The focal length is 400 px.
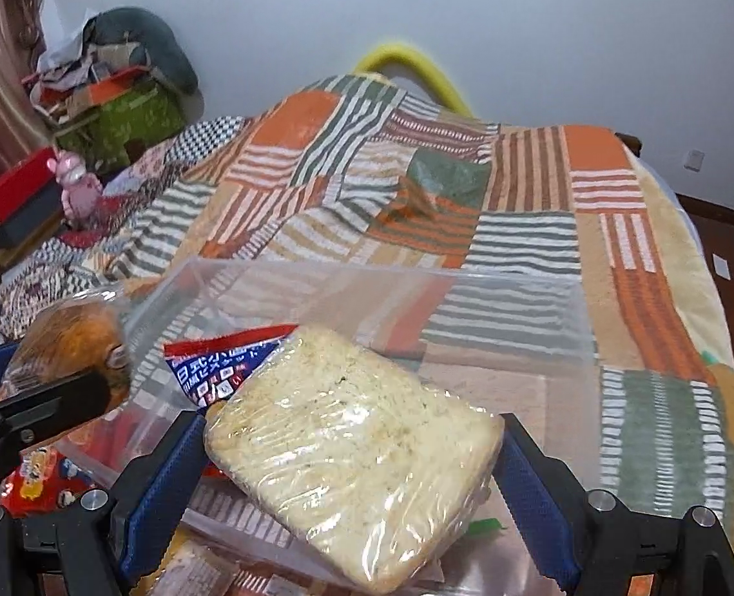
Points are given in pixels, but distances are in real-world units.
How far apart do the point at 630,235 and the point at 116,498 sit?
0.50 metres

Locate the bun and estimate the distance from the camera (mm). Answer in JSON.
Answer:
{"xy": [73, 341], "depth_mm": 117}

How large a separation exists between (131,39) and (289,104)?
118.8 cm

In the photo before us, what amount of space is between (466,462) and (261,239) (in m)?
0.35

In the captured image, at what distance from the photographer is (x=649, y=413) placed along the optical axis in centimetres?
18.5

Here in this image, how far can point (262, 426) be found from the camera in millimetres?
103

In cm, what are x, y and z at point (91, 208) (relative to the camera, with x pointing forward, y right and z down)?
(87.8, -74.6, -25.6)

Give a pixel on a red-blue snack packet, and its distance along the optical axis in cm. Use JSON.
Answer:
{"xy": [222, 370], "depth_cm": 20.3}

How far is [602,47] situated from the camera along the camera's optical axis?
3.379 ft

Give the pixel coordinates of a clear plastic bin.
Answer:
[518, 289]

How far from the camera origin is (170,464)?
0.264 ft

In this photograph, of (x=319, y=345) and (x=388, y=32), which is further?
(x=388, y=32)

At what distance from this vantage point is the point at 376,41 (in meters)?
1.25

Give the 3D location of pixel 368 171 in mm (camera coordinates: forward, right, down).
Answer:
(515, 3, -170)

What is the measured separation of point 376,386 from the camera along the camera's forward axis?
0.11 meters

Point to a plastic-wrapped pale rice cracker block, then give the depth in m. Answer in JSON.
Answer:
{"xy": [350, 457], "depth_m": 0.096}

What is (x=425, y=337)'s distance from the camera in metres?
0.27

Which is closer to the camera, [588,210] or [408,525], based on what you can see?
[408,525]

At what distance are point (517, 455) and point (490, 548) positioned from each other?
0.358ft

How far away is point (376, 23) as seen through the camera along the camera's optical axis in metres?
1.20
